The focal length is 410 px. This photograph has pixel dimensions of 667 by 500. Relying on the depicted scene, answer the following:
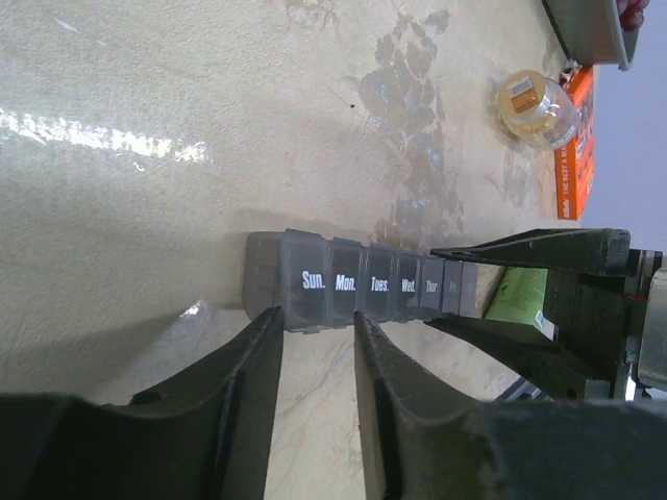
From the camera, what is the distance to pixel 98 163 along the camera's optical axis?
124mm

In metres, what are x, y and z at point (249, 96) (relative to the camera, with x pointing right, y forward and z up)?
(-0.036, 0.162, 0.063)

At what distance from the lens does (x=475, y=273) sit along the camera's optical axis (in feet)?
1.003

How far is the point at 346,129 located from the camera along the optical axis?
20.9 centimetres

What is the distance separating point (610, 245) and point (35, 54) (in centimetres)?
22.1

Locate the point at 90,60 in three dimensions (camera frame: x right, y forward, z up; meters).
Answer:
(-0.074, 0.119, 0.057)

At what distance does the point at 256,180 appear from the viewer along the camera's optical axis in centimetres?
17.0

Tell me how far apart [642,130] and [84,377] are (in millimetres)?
826

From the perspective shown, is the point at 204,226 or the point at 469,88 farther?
the point at 469,88

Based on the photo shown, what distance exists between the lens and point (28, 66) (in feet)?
0.356

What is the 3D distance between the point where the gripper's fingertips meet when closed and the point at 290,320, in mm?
15

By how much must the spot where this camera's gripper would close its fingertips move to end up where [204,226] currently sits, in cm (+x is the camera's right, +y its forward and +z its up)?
(-4.3, 0.6, 3.5)

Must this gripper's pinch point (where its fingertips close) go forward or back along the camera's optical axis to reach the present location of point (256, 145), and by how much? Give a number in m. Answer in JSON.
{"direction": "forward", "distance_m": 0.020}

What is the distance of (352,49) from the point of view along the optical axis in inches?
8.07

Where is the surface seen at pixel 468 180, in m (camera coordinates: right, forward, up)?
(0.103, 0.326, 0.058)

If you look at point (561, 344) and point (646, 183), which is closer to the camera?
point (561, 344)

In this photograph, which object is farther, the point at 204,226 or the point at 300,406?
the point at 300,406

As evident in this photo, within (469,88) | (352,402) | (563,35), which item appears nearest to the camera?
(352,402)

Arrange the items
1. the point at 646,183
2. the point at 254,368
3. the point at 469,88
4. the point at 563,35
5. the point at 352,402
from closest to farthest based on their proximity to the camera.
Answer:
the point at 254,368
the point at 352,402
the point at 469,88
the point at 563,35
the point at 646,183

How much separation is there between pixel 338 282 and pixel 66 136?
11.2cm

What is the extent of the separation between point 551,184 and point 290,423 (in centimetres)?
46.6

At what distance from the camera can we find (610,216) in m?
0.696

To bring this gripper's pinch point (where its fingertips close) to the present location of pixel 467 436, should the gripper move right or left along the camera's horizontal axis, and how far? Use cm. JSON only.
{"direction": "right", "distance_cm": 1.9}

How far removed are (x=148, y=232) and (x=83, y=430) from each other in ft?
0.375

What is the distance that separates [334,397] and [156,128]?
0.164 m

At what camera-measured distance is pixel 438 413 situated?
6.5 centimetres

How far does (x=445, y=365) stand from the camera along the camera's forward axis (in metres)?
0.336
